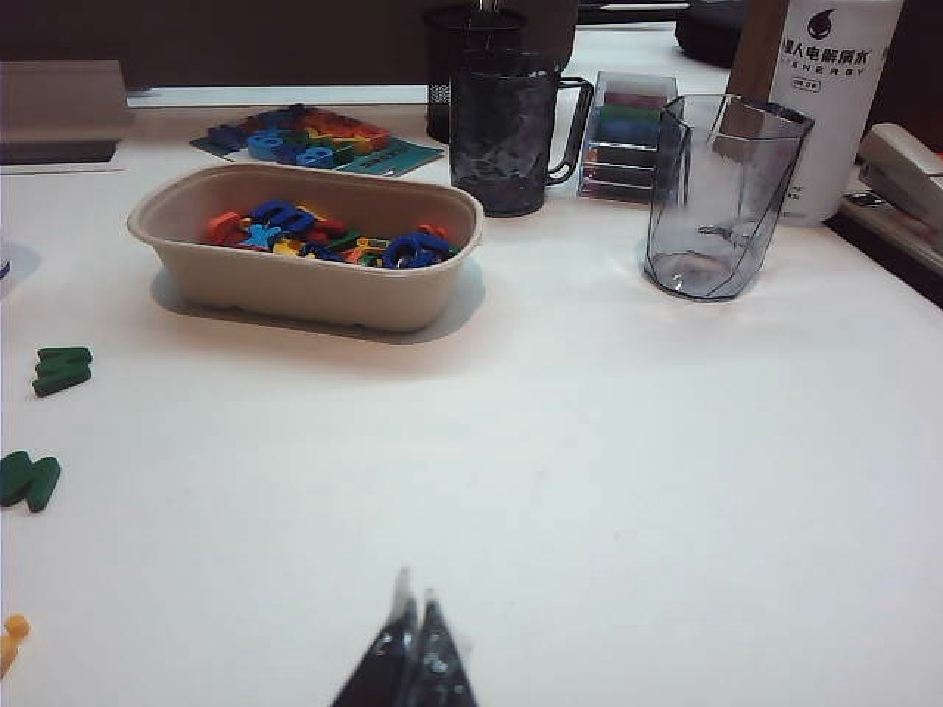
Which of the image's two halves, right or left, should you print if you want the centred logo @ (819, 25) in the print? right
Would the centred logo @ (819, 25) survive a crop that discards the right half of the image? no
